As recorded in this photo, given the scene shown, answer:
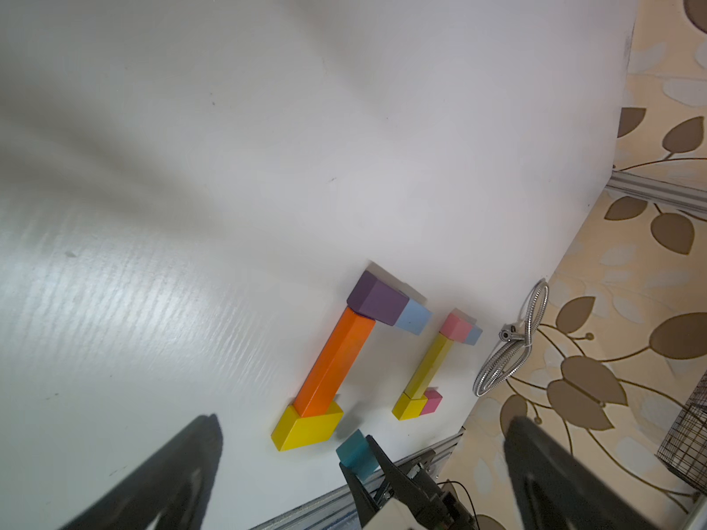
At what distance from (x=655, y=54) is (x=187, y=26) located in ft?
2.13

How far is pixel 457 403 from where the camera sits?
600mm

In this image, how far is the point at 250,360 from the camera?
0.646ft

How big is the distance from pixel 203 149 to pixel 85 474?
167 millimetres

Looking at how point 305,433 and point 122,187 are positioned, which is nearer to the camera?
point 122,187

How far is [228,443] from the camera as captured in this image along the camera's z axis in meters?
0.22

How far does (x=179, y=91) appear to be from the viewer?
117mm

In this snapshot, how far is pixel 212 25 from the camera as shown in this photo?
115 mm

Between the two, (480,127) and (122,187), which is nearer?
(122,187)

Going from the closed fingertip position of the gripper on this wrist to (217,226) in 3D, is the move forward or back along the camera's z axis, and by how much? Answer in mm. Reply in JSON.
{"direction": "forward", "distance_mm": 52}

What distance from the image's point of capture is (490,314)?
0.50 m

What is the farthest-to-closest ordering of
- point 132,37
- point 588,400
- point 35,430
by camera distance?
1. point 588,400
2. point 35,430
3. point 132,37

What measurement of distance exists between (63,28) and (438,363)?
0.41 meters

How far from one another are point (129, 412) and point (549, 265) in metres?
0.73

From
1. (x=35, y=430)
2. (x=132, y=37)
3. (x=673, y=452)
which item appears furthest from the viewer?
(x=673, y=452)

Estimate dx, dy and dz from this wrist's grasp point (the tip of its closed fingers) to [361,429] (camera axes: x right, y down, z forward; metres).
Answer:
(0.007, 0.135, 0.259)

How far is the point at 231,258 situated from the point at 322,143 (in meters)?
0.08

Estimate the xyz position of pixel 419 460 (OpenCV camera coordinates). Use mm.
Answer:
(127, 353, 566)

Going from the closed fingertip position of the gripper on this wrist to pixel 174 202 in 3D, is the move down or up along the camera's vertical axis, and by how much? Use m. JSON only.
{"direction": "up", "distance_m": 0.075}

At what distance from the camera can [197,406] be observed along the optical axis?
0.18 m

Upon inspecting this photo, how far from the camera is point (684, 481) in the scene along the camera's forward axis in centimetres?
51.2

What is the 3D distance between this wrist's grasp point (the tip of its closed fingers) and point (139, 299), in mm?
116

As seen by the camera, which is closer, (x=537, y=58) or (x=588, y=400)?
(x=537, y=58)

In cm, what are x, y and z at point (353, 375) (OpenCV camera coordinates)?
(0.0, 10.1, 28.9)

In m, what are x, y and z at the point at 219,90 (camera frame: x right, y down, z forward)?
(-0.055, -0.068, 0.124)

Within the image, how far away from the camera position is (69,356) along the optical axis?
0.13m

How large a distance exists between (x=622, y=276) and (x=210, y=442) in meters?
0.90
